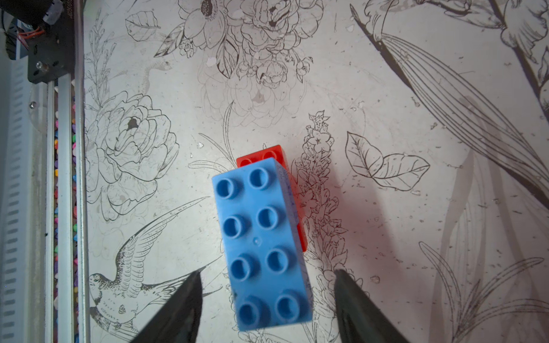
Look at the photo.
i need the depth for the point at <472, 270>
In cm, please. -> The point at <472, 270> sits about 15.1 cm away.
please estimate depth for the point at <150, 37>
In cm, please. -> About 24.0 cm from the camera.
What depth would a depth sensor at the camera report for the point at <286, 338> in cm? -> It's roughly 16.8 cm from the lens.
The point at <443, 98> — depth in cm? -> It's roughly 16.8 cm from the lens.
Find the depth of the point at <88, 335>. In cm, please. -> I'd estimate 20.5 cm.
